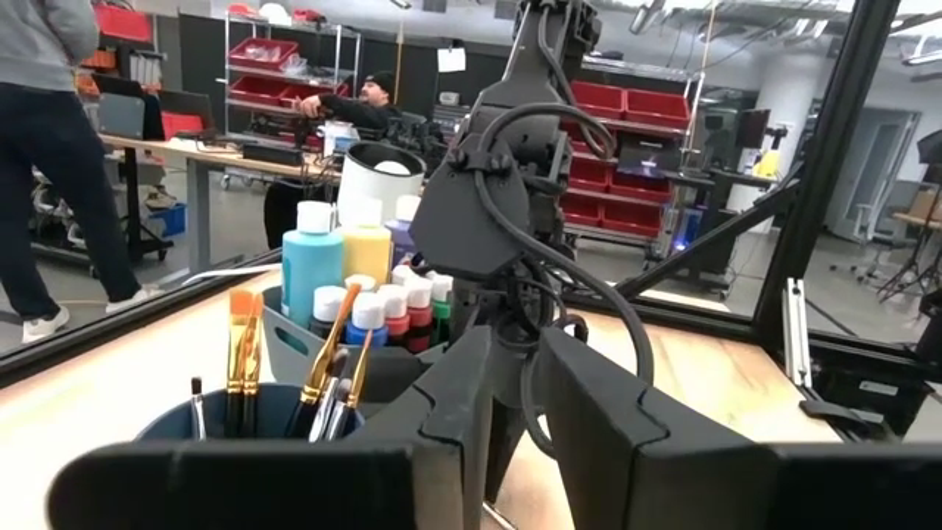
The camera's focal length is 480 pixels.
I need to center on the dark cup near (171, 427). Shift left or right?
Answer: Left
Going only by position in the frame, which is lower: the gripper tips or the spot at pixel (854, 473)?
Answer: The spot at pixel (854, 473)
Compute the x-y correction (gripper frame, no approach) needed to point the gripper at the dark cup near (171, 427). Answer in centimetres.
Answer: Left by 13.4 cm, down by 7.1 cm
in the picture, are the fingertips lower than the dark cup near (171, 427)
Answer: No
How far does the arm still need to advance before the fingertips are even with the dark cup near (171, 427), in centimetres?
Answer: Roughly 6.2 cm
